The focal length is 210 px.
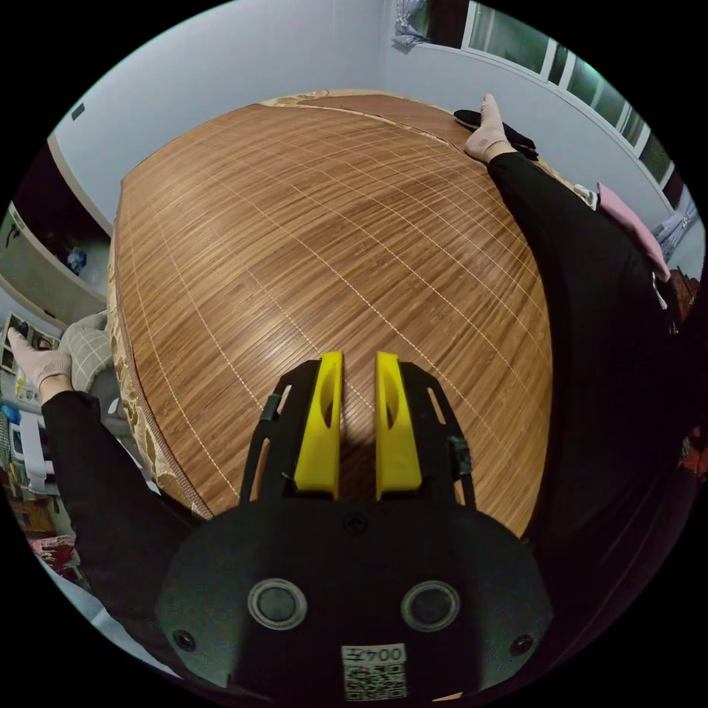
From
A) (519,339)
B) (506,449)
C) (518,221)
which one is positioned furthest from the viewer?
(518,221)

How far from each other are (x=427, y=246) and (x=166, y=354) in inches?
13.70

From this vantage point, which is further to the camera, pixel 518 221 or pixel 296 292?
pixel 518 221

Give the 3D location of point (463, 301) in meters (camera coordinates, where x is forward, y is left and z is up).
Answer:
(0.226, -0.129, 0.063)

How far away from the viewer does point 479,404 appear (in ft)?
0.63

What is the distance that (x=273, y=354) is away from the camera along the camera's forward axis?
19.6 cm

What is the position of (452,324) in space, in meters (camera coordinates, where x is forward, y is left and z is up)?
(0.216, -0.107, 0.032)

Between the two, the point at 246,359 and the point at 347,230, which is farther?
the point at 347,230

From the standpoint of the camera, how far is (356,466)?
0.558ft

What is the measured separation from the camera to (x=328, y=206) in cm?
26.7

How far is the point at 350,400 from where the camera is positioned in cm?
18.7

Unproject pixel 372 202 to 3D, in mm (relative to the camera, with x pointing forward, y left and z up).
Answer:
(274, -28, 230)

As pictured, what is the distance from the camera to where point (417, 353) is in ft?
0.67

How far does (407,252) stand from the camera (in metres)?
0.24

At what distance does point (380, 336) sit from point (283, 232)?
191 millimetres

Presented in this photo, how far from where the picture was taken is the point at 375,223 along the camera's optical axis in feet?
0.85

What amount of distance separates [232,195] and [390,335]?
0.37m

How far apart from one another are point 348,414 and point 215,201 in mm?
416

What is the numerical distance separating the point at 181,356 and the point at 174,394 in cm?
4.1

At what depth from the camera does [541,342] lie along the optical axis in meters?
0.22

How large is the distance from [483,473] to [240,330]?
0.29m

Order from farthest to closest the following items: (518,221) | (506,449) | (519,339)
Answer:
(518,221)
(519,339)
(506,449)

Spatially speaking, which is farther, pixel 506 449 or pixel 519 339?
pixel 519 339
